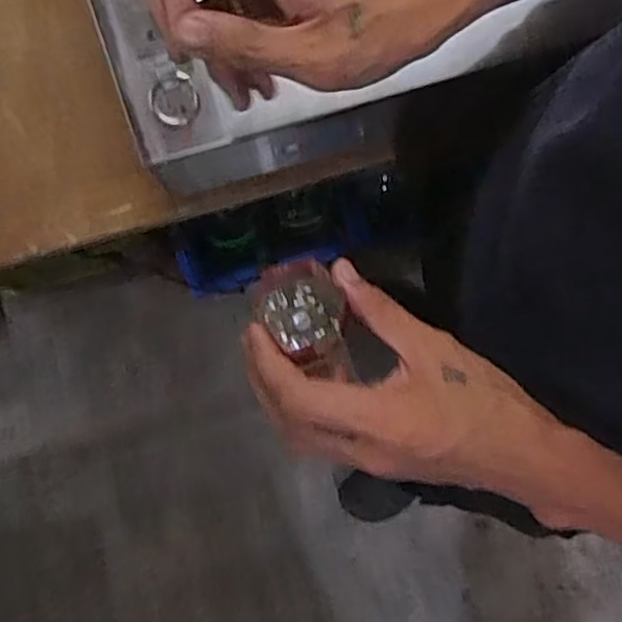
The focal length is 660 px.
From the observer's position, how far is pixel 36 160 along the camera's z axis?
1.952ft

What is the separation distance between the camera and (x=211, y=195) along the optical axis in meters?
0.59

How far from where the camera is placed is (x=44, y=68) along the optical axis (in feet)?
1.98

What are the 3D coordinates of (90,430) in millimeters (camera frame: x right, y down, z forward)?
(-435, 235, 1291)

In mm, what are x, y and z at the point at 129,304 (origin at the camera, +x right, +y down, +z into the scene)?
(-355, -13, 1287)

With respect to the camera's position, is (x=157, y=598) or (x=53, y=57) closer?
(x=53, y=57)

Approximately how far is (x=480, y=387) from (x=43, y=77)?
500 mm

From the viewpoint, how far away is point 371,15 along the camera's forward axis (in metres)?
0.31

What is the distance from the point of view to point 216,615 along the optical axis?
1338mm

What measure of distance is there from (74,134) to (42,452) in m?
0.87

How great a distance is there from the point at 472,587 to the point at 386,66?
1.28m

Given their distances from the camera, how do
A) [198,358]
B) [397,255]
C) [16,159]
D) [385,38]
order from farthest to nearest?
[198,358], [397,255], [16,159], [385,38]

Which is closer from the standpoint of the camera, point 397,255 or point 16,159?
point 16,159

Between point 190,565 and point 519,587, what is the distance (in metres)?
0.68

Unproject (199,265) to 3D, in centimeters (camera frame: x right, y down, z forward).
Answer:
(-18.2, -7.5, 107.7)

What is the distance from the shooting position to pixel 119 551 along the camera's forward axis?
132.0 centimetres

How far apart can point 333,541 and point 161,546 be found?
357mm

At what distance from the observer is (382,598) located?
1.35 metres

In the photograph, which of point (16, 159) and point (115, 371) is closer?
point (16, 159)

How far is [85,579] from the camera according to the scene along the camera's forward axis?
4.290ft

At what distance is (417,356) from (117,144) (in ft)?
1.32

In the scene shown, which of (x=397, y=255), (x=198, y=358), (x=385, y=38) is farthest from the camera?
(x=198, y=358)

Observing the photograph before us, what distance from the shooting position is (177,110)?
1.551 ft
